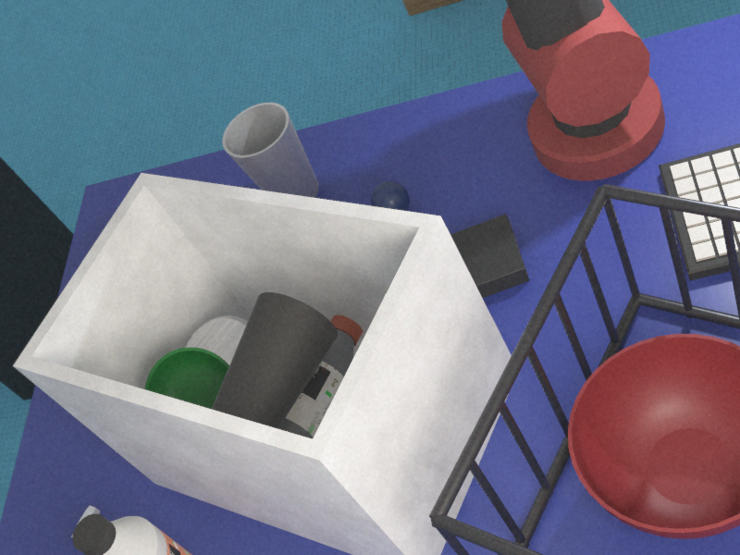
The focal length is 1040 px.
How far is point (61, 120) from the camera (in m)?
3.043
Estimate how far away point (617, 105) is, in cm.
94.8
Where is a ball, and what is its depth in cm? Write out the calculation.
Pixel: (390, 196)
Opposite edges: (372, 192), (409, 197)
Span in the image = √((409 − 372)² + (197 − 192)²) = 37 px
Physical span ≈ 3.7 cm
Distance from the camera = focal length × physical span / span in the image = 1040 × 3.7 / 37 = 104.0 cm
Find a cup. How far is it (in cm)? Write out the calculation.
Pixel: (276, 160)
Opposite edges: (243, 169), (301, 144)
Span in the image = √((301 − 243)² + (169 − 144)²) = 63 px
Physical span ≈ 6.5 cm
Distance from the camera = focal length × physical span / span in the image = 1040 × 6.5 / 63 = 107.3 cm
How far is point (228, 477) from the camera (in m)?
0.830
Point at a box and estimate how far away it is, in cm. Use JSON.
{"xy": [491, 255], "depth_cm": 97.3}
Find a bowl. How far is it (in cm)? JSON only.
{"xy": [663, 436], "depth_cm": 82.6}
